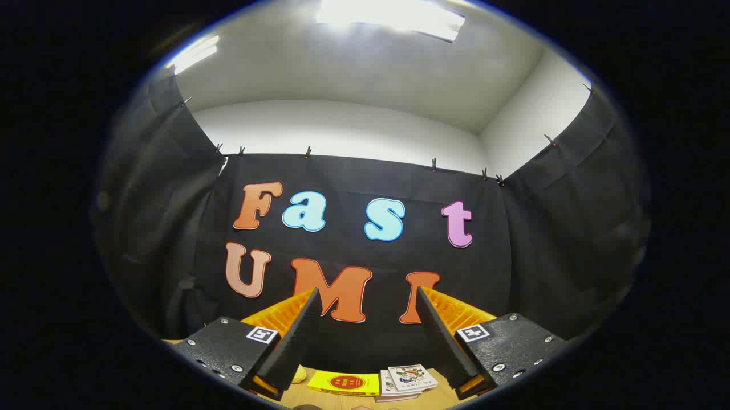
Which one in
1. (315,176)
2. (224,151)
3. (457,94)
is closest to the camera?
(315,176)

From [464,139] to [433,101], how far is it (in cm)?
63.9

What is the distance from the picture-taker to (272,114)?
1615 mm

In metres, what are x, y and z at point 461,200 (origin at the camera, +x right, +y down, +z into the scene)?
(0.488, -0.076, 0.924)

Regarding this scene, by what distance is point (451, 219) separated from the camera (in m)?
0.860

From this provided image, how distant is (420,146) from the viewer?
165.2 centimetres

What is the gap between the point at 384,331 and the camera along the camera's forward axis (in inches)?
24.71

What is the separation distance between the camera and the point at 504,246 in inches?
30.98

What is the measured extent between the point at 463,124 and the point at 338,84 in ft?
5.402

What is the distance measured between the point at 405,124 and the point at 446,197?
1339mm

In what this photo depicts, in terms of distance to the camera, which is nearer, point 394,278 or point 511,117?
point 394,278

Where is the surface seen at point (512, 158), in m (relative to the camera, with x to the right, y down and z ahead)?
(1.455, -0.641, 1.434)

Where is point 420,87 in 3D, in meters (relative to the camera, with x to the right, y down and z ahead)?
(0.555, -1.590, 1.570)

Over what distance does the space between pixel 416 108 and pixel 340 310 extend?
7.721 ft

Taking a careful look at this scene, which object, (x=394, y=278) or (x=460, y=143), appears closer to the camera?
(x=394, y=278)

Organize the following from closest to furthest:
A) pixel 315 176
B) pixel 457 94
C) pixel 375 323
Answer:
pixel 375 323, pixel 315 176, pixel 457 94

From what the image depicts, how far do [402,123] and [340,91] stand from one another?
869mm

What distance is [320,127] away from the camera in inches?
62.13

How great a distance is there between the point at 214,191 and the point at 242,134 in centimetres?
93.2

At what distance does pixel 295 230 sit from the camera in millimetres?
842

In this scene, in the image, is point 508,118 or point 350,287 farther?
point 508,118

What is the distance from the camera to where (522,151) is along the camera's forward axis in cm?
128.2

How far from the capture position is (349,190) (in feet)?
3.100
